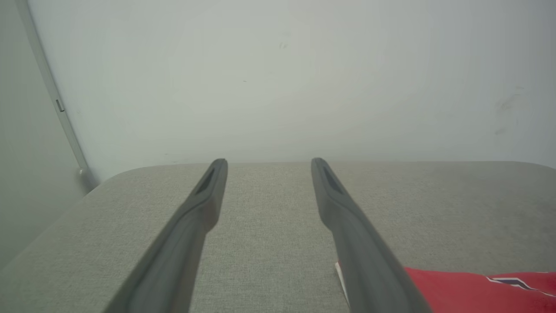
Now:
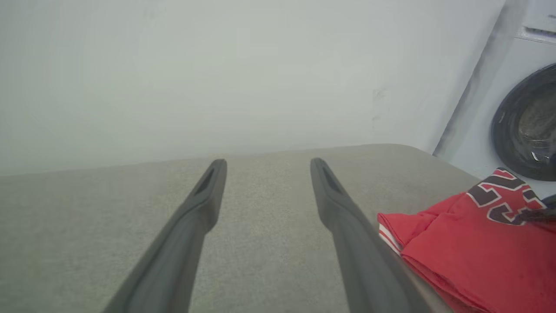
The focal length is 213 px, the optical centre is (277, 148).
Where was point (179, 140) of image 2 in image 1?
[291, 148]
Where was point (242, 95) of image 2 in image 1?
[348, 110]
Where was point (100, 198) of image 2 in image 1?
[257, 188]
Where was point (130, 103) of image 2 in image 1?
[259, 118]
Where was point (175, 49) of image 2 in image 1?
[297, 74]
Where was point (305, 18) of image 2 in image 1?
[415, 35]
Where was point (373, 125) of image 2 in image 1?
[492, 141]
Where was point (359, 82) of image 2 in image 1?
[475, 94]
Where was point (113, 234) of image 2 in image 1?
[275, 213]
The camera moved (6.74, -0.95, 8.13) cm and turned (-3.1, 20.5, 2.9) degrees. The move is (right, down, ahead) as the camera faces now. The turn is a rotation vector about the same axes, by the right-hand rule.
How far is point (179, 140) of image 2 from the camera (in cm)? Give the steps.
Match in image 1: (291, 148)
Lens distortion: small
Without the rotation = (291, 148) rotated by (3.1, -20.5, -2.9) degrees = (213, 137)
Disparity in x = 213 − 179 = 34 px
Pixels from centre = 213 − 277 = -64 px
Depth = (focal length × move right − pixels from centre × move ahead) ÷ disparity = (213 × 6.74 − (-64) × 8.13) ÷ 34 = (1435.62 − (-520.32)) ÷ 34 = 1955.94 ÷ 34 = 57.5 cm
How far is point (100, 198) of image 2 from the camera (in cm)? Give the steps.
Match in image 1: (257, 188)
Lens distortion: too large to triangulate
Estimated depth ≈ 27.5 cm
